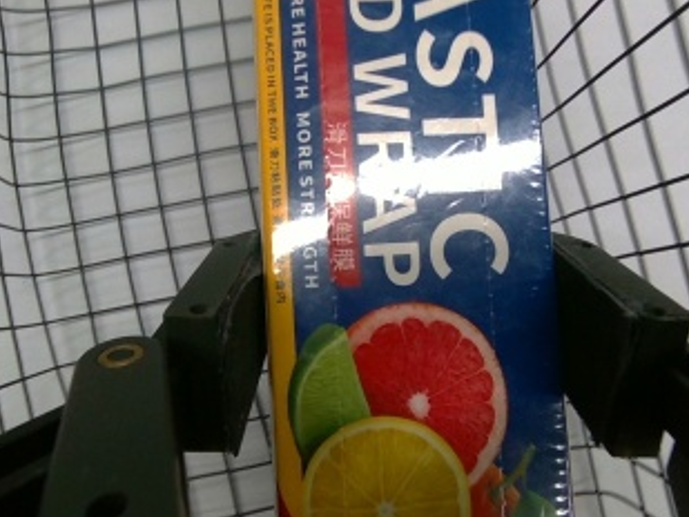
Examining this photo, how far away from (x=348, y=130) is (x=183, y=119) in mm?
108

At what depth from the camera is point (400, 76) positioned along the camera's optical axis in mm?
79

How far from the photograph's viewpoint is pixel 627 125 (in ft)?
0.52

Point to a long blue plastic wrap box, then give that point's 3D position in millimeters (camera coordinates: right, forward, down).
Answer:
(415, 159), at (11, 78, -16)

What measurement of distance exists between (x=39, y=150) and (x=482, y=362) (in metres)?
0.17

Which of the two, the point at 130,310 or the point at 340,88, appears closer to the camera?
the point at 340,88

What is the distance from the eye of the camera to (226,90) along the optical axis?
16.8 centimetres

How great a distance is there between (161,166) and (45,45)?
0.06 metres

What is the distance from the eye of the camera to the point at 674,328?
66 mm

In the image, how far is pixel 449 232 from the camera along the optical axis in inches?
3.01

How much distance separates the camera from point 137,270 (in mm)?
167

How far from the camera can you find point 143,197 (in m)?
0.17

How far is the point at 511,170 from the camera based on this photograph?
78 millimetres

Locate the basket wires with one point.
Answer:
[47, 192]

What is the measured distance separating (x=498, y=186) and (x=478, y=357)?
0.090 ft

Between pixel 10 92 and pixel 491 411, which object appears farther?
pixel 10 92

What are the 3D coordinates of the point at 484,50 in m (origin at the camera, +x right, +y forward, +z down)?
(0.023, 0.080, -0.035)

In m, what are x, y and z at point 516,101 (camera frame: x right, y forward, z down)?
(0.028, 0.079, -0.026)
